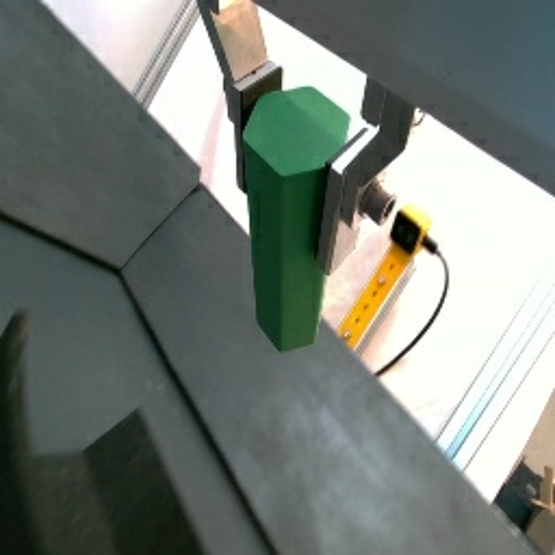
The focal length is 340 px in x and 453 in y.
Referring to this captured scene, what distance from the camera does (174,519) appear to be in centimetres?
20.3

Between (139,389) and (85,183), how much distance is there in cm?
23.3

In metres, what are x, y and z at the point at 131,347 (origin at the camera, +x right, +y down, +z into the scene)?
(-0.155, 0.057, 0.375)

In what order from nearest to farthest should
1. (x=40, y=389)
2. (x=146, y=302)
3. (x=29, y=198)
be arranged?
(x=40, y=389) < (x=29, y=198) < (x=146, y=302)

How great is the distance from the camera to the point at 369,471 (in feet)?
1.147

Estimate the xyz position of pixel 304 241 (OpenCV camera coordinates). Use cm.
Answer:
(1.3, -1.1, 13.3)

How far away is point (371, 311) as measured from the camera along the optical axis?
506 mm

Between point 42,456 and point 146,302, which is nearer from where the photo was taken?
point 42,456

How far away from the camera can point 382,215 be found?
108 mm

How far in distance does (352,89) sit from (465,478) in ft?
1.841

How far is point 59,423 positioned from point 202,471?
13.1cm

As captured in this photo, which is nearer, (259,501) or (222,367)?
(259,501)

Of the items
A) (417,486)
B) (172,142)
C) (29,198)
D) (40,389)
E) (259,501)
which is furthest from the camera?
(172,142)

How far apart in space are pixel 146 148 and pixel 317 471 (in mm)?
432

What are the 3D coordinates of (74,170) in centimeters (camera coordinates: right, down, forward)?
(-24.8, -10.4, 42.6)

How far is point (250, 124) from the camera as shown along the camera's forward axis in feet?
0.408

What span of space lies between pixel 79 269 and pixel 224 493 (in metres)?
0.264

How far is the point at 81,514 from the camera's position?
0.192 metres

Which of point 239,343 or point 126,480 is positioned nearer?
point 126,480

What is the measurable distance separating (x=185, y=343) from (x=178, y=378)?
0.038 metres

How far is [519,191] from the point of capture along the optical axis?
0.508 m

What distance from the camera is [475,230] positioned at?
20.35 inches

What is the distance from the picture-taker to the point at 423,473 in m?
0.356
